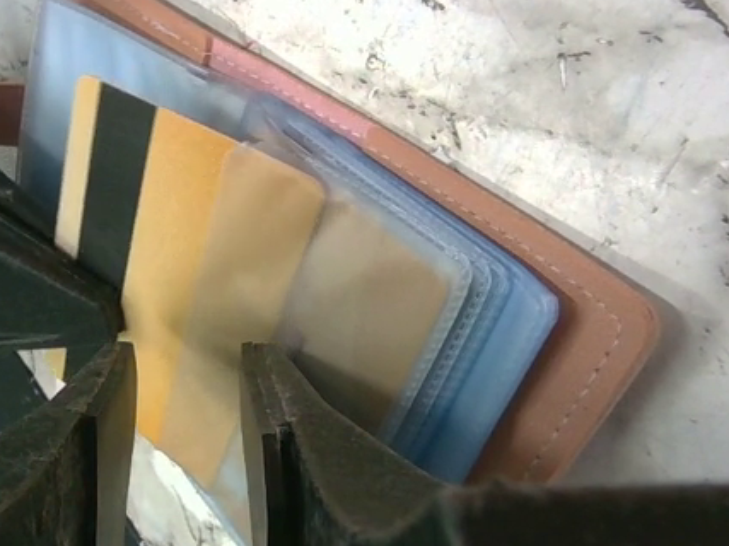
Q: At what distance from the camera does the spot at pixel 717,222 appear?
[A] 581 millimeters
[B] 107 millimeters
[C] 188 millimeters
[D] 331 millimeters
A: B
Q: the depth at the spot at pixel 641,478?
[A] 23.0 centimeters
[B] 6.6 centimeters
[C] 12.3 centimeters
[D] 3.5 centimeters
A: C
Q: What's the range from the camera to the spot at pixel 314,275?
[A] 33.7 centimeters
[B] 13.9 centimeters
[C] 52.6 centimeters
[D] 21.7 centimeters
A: B
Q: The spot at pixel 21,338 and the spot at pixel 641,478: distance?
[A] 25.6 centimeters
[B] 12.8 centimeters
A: B
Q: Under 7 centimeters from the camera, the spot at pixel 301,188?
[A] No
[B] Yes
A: A
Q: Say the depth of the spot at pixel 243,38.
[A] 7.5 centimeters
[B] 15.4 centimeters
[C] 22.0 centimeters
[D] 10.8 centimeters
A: B
